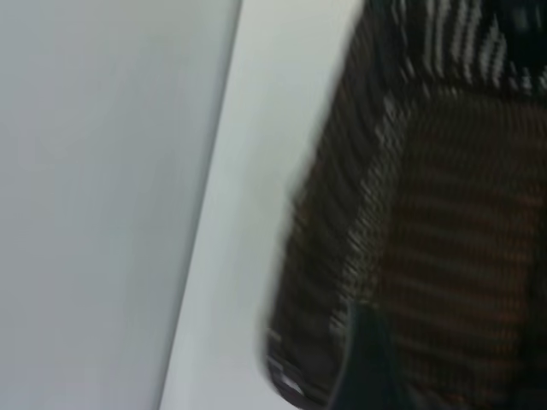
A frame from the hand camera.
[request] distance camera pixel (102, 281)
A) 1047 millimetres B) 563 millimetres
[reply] B) 563 millimetres
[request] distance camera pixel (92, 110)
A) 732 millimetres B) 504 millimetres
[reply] B) 504 millimetres
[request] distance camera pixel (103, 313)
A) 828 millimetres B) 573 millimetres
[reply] B) 573 millimetres
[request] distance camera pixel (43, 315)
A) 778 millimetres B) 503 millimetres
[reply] B) 503 millimetres
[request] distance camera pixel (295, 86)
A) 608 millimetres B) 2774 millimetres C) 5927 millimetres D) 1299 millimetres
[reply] A) 608 millimetres
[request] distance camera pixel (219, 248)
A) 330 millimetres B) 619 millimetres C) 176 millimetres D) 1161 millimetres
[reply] B) 619 millimetres
